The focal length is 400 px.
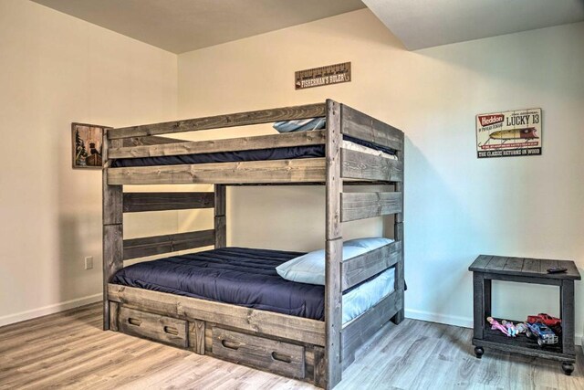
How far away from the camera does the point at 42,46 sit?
11.2 feet

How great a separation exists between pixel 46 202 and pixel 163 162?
1392 millimetres

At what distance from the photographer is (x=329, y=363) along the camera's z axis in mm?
2092

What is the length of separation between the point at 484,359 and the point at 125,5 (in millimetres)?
3812

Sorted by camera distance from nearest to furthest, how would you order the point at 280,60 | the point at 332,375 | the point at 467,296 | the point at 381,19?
the point at 332,375, the point at 381,19, the point at 467,296, the point at 280,60

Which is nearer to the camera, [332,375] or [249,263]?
[332,375]

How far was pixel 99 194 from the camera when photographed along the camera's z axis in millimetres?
3873

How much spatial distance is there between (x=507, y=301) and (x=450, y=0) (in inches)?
83.9

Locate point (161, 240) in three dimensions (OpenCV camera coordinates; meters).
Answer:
(-1.07, 0.37, 3.29)

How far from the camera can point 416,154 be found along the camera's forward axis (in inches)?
130

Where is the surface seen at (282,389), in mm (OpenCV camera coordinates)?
(-51, 1029, 2127)

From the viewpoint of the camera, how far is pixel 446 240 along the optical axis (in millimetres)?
3182

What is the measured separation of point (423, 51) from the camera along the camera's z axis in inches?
128

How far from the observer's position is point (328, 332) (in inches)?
82.5

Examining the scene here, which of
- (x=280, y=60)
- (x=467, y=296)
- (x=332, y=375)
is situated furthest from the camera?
(x=280, y=60)

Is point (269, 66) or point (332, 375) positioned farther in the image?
point (269, 66)

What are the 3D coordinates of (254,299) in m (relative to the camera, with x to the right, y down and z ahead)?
(-0.23, 0.62, 2.39)

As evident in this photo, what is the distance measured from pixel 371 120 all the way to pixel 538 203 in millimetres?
1374

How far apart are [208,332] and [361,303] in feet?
3.26

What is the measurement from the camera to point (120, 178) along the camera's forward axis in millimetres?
2955

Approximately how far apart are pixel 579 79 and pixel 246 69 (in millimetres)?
2863

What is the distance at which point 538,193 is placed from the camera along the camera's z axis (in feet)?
9.37

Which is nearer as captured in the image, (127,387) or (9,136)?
(127,387)
